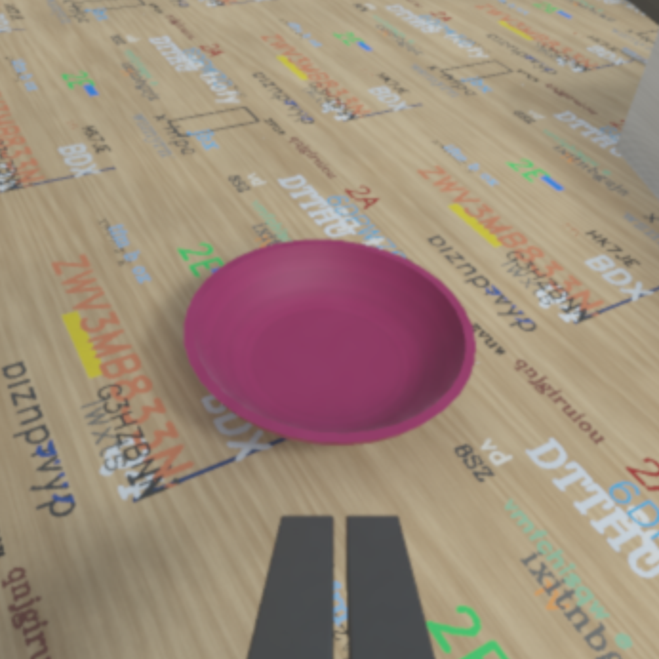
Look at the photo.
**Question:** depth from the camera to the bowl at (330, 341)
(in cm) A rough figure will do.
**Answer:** Looks like 23 cm.

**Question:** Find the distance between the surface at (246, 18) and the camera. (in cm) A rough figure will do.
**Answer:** The depth is 43 cm.

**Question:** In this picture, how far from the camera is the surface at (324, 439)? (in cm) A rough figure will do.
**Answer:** Maybe 19 cm.

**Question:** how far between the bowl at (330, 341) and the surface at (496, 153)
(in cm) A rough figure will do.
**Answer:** roughly 15 cm

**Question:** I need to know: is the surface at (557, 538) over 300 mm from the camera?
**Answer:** no

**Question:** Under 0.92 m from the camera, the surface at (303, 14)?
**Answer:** yes

